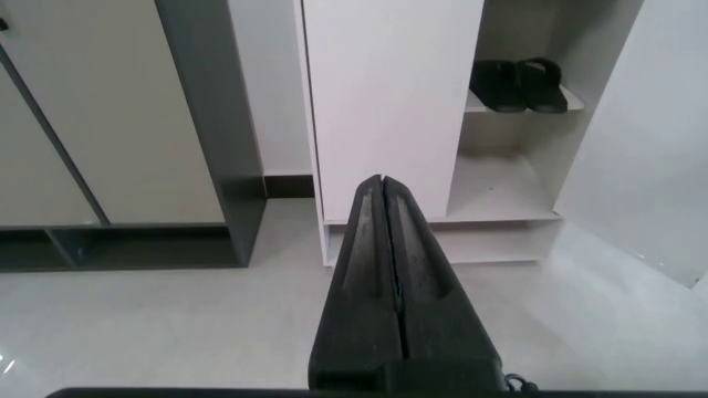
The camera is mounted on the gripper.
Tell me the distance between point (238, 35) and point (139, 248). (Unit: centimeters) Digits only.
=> 57.6
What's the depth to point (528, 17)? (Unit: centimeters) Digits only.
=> 81.9
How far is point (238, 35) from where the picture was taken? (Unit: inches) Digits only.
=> 33.9
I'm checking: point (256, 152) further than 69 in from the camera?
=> No.
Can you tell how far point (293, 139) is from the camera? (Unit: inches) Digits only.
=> 40.6
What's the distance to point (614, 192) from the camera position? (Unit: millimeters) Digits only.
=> 679
